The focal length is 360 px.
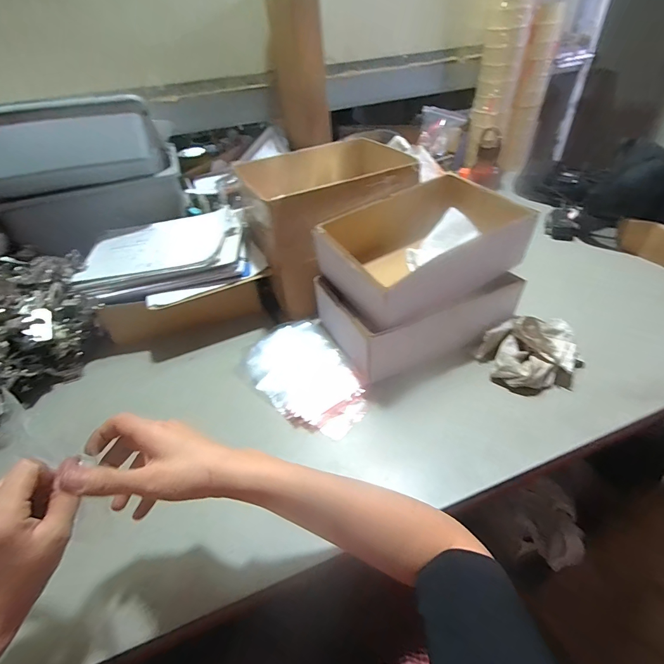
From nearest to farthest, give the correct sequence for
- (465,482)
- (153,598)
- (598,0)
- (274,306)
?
1. (153,598)
2. (465,482)
3. (274,306)
4. (598,0)

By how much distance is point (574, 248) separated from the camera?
878 mm

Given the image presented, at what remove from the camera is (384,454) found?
1.629ft

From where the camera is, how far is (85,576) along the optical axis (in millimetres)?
396

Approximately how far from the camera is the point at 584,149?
2.180 metres

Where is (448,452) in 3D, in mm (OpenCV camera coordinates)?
(161, 167, 500)

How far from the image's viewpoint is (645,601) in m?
0.701

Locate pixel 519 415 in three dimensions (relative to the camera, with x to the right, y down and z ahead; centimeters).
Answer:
(27.7, 12.3, 53.3)

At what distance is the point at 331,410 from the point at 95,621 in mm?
348

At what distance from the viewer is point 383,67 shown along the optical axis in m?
0.979

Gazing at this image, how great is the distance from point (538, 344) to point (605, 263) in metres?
0.447

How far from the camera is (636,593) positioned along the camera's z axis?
0.718 m

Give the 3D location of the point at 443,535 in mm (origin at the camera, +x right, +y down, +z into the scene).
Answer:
(104, 189, 335)

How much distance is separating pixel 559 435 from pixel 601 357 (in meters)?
0.488

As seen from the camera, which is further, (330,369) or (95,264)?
(95,264)

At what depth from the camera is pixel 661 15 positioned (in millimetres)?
1736

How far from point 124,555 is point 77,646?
0.081 metres

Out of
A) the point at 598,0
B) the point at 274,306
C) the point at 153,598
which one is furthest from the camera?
the point at 598,0

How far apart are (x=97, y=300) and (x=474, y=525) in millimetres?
936

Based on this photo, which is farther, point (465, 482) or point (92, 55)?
point (92, 55)

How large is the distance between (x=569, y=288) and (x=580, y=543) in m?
0.576

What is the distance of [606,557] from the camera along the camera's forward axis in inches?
30.36
